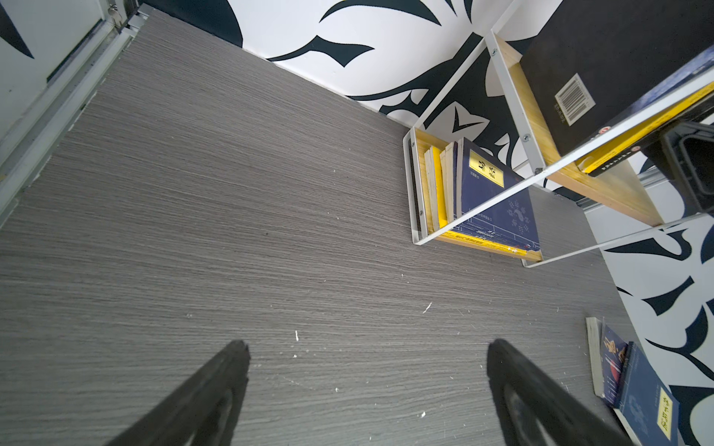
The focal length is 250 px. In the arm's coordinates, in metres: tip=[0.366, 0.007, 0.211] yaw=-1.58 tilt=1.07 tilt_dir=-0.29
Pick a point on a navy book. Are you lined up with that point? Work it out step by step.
Navy book: at (484, 177)
Spot straight below the gripper: (274, 366)
Error right in the picture ≈ 0.274 m
Error up in the picture ≈ 0.249 m
Picture right, in the arm's axes = (cos(yaw), sin(yaw)) = (cos(-1.58), sin(-1.58)) = (-0.009, -1.000)
Picture up, in the arm's axes = (-sin(yaw), cos(yaw)) = (1.000, -0.009)
Move = error right × picture right + error up × picture up = 0.274 × (-0.009, -1.000) + 0.249 × (1.000, -0.009) = (0.247, -0.276) m
Target = tip + move = (0.366, 0.007) + (0.247, -0.276) = (0.613, -0.269) m
Distance to move = √(0.247² + (-0.276)²) = 0.370 m
Lined up (within 0.02 m)? 0.370 ≥ 0.02, so no
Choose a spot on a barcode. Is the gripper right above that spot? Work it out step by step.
Barcode: at (573, 98)
Spot straight below the gripper: (274, 366)
Error right in the picture ≈ 0.211 m
Error up in the picture ≈ 0.213 m
Picture right, in the arm's axes = (cos(yaw), sin(yaw)) = (cos(-1.58), sin(-1.58)) = (-0.009, -1.000)
Picture up, in the arm's axes = (-sin(yaw), cos(yaw)) = (1.000, -0.009)
Move = error right × picture right + error up × picture up = 0.211 × (-0.009, -1.000) + 0.213 × (1.000, -0.009) = (0.211, -0.213) m
Target = tip + move = (0.366, 0.007) + (0.211, -0.213) = (0.577, -0.206) m
Distance to move = √(0.211² + (-0.213)²) = 0.300 m
Lined up (within 0.02 m)? 0.300 ≥ 0.02, so no
